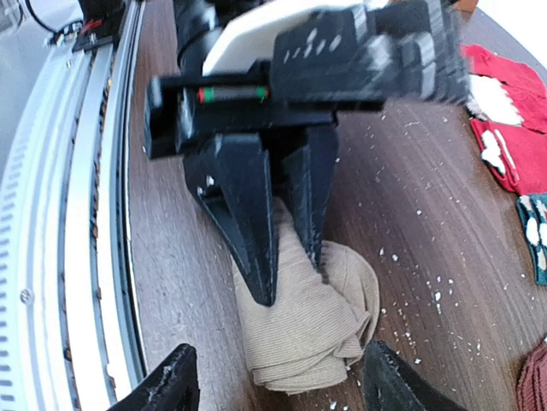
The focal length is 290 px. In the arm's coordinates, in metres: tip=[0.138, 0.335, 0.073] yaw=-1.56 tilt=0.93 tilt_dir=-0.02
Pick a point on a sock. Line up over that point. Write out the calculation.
Sock: at (521, 147)
Where the gripper would land: (280, 359)
Offset right in the picture ≈ 0.251 m
Offset up in the picture ≈ 0.156 m
Picture right, in the arm's axes = (cos(yaw), sin(yaw)) = (cos(-1.56), sin(-1.56)) = (0.011, -1.000)
Picture up, in the arm's axes = (-sin(yaw), cos(yaw)) = (1.000, 0.011)
Move = offset right × picture right + offset up × picture up = 0.251 × (0.011, -1.000) + 0.156 × (1.000, 0.011) = (0.159, -0.249) m
Target = tip + move = (0.138, 0.335) + (0.159, -0.249) = (0.297, 0.086) m
Distance to move = √(0.159² + (-0.249)²) = 0.295 m
Lined up before the move (within 0.02 m)? 0.295 ≥ 0.02, so no
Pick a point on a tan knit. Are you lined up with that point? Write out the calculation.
Tan knit: at (301, 342)
Where the gripper would land: (280, 359)
Offset right in the picture ≈ 0.009 m
Offset up in the picture ≈ 0.007 m
Picture right, in the arm's axes = (cos(yaw), sin(yaw)) = (cos(-1.56), sin(-1.56)) = (0.011, -1.000)
Picture up, in the arm's axes = (-sin(yaw), cos(yaw)) = (1.000, 0.011)
Move = offset right × picture right + offset up × picture up = 0.009 × (0.011, -1.000) + 0.007 × (1.000, 0.011) = (0.007, -0.009) m
Target = tip + move = (0.138, 0.335) + (0.007, -0.009) = (0.145, 0.326) m
Distance to move = √(0.007² + (-0.009)²) = 0.011 m
Lined up (within 0.02 m)? 0.011 < 0.02, so yes
